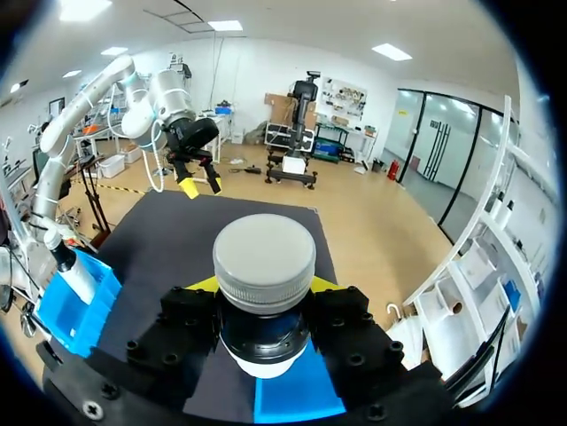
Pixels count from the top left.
the cap at (264, 253), width
Measure in mm.
around 41 millimeters
what is distance of the cap at (264, 253) to the camera
Measure in mm.
around 74 millimeters
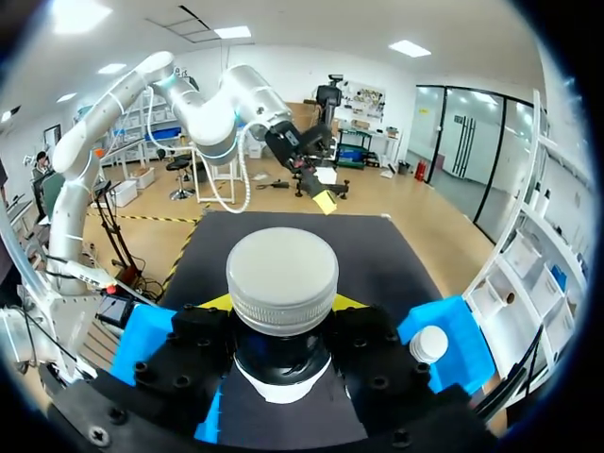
what is distance of the cap at (281, 269) to the camera
Measure in mm.
around 75 millimeters
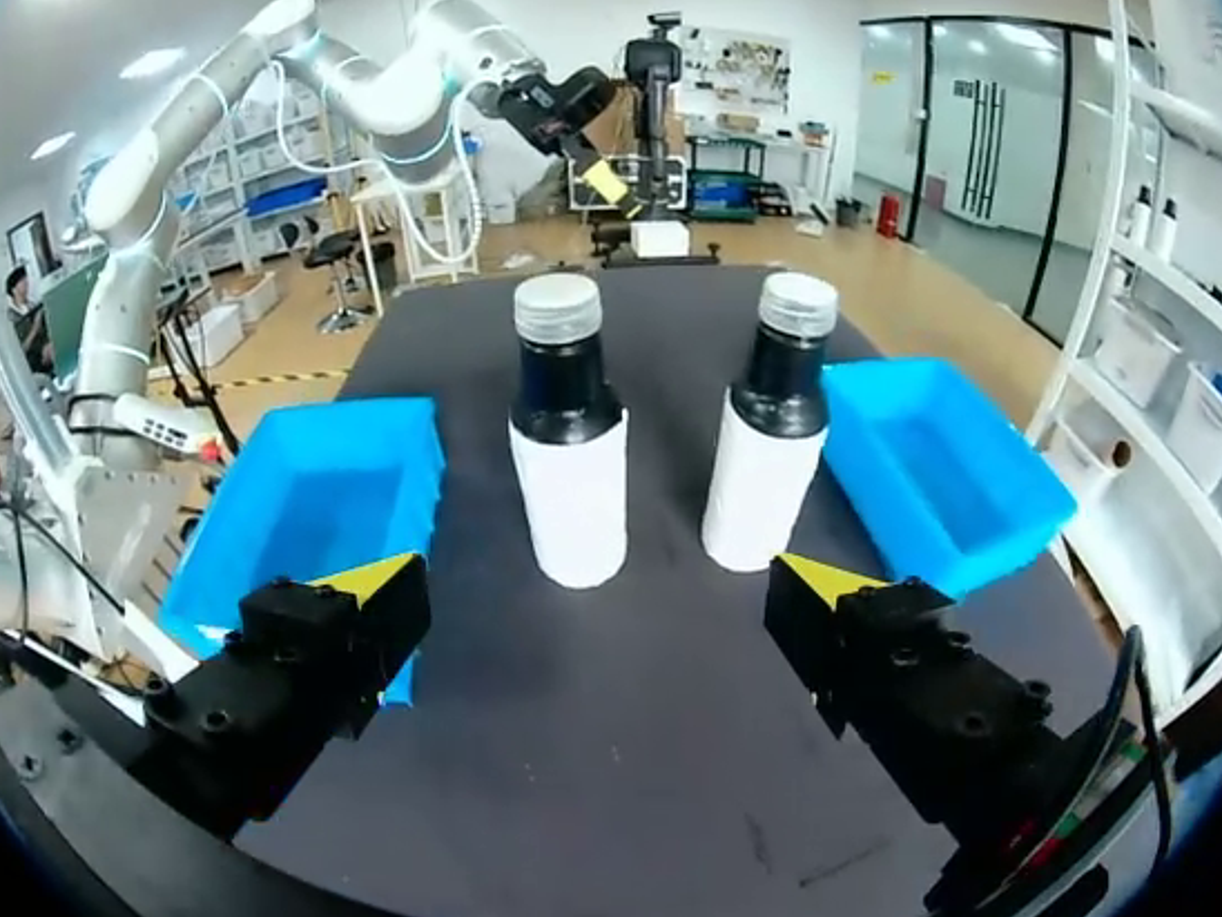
what is distance of the cap at (558, 304) to the camera
Measure in mm.
around 197 millimeters
